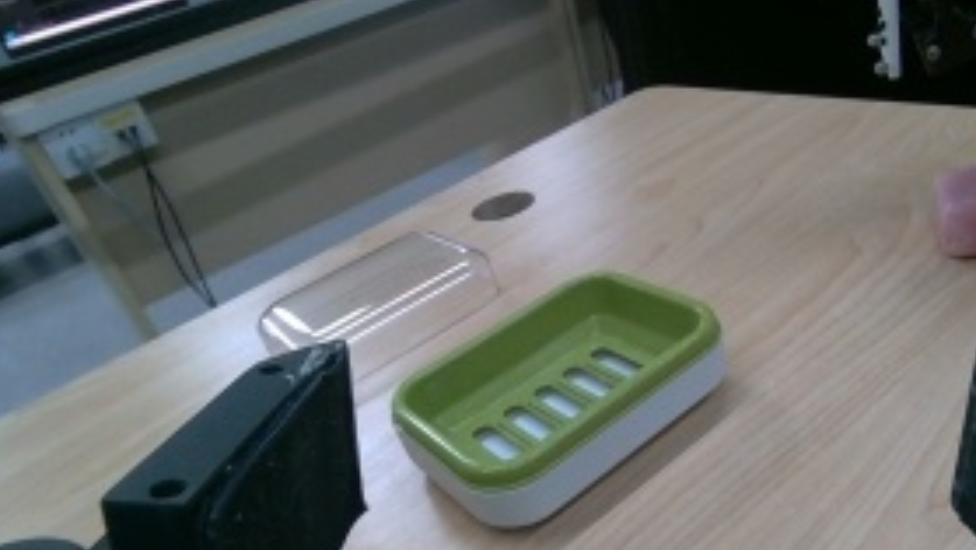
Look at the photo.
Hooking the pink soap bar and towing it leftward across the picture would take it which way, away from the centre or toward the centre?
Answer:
Toward the centre
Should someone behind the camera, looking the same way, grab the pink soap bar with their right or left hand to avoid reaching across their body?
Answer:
Right
